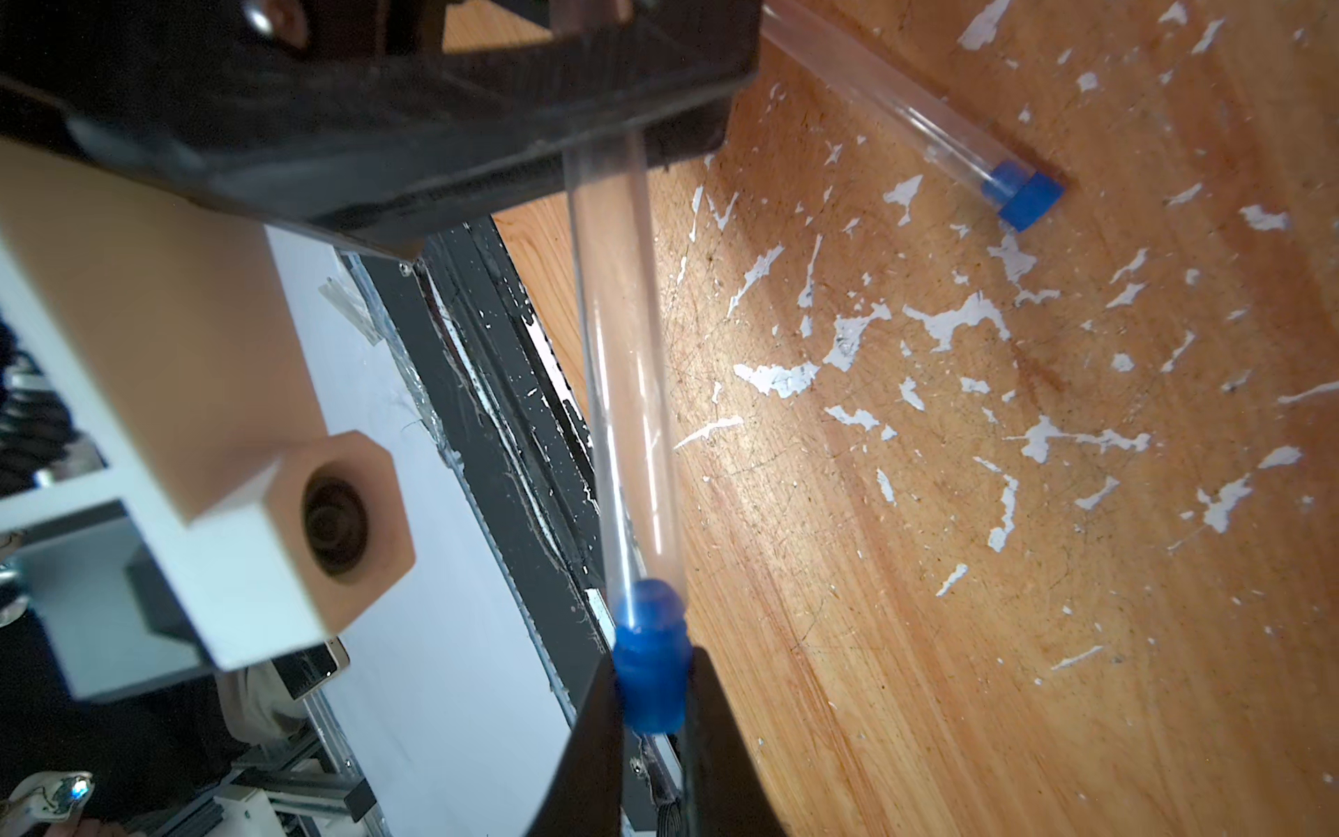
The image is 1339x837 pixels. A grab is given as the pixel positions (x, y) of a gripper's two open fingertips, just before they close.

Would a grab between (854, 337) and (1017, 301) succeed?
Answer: No

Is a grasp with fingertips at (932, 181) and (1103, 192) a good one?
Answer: Yes

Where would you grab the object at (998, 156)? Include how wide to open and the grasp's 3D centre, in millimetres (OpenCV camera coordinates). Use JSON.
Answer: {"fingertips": [[949, 228], [1049, 128]], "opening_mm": 38, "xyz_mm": [122, -75, 166]}

